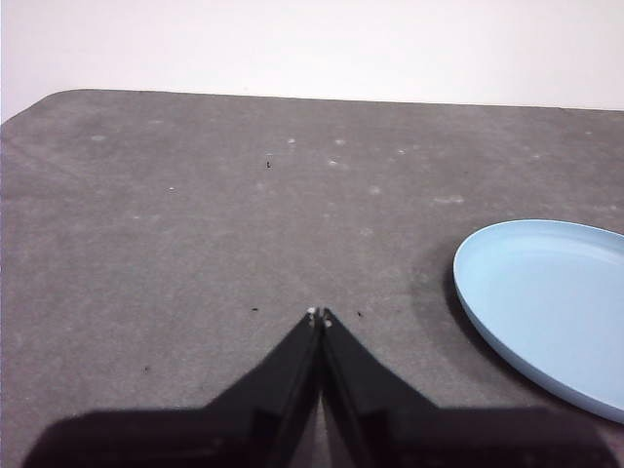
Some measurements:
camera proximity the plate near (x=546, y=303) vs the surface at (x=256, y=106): the plate near (x=546, y=303)
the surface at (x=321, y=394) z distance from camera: 11.9cm
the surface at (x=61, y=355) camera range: 26.8cm
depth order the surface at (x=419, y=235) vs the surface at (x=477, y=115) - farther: the surface at (x=477, y=115)
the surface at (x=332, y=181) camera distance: 49.5cm
